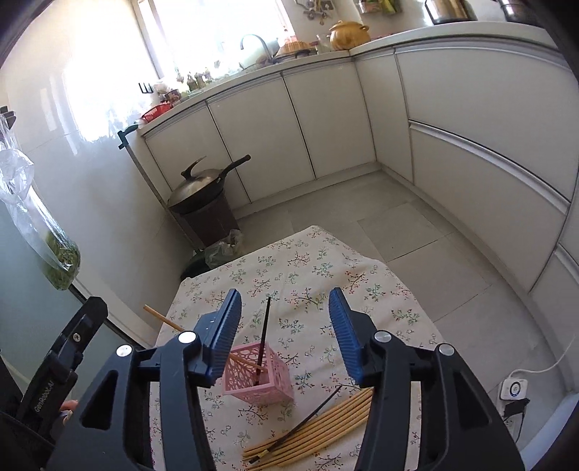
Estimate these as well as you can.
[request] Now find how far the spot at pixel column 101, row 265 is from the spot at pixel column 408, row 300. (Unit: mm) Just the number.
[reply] 821
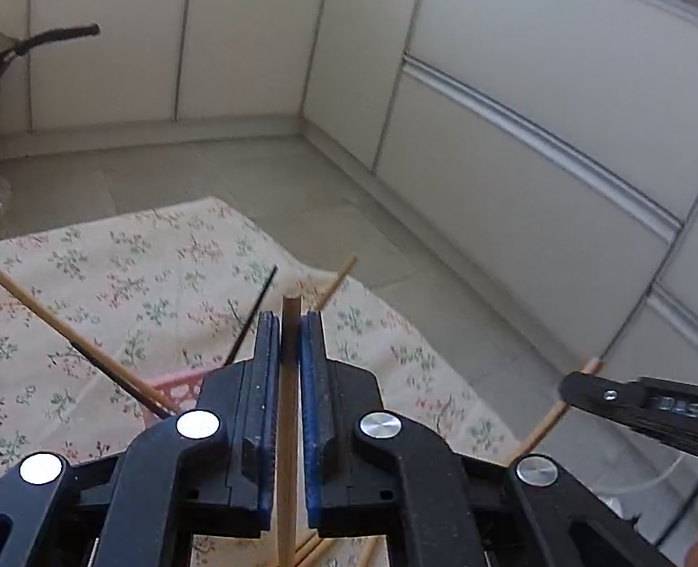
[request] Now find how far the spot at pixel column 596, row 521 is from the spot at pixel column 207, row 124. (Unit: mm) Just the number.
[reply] 1442
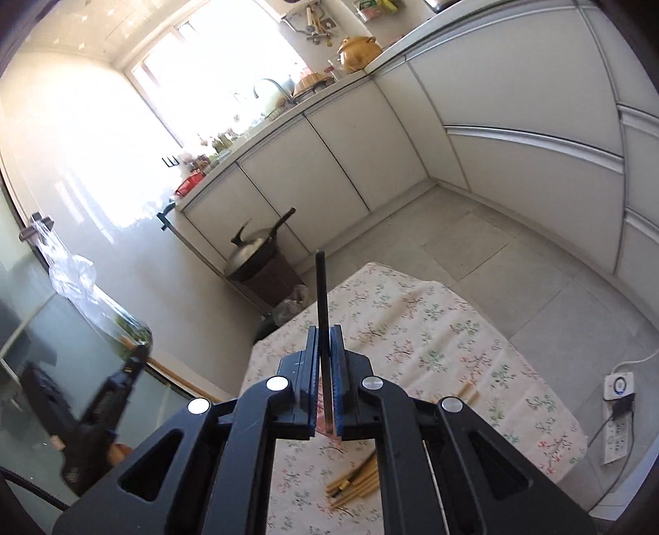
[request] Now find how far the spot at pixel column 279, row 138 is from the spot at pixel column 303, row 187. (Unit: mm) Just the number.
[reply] 278
